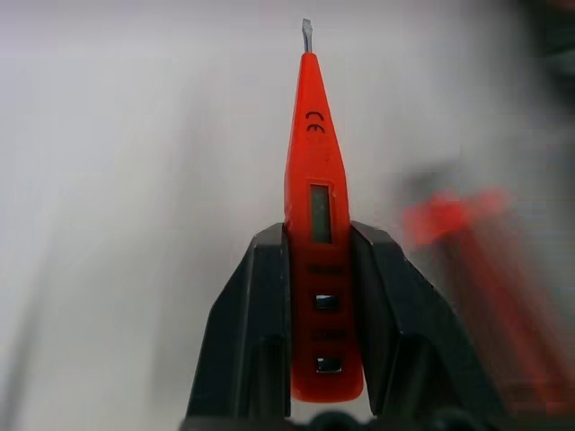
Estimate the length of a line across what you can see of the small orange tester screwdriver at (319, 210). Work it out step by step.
Physical size ~ 1.5 cm
Edge pixels: (285, 212), (348, 209)
Size in the image = sqrt((348 - 285)**2 + (212 - 209)**2) = 63 px
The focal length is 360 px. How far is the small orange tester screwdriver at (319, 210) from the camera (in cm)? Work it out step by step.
Distance = focal length * physical size / size in the image = 360 * 1.5 / 63 = 8.6 cm
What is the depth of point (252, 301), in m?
0.065
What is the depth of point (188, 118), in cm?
15.6
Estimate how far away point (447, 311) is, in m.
0.063
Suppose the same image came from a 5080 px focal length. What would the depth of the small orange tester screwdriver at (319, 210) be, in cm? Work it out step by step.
Distance = focal length * physical size / size in the image = 5080 * 1.5 / 63 = 121.0 cm
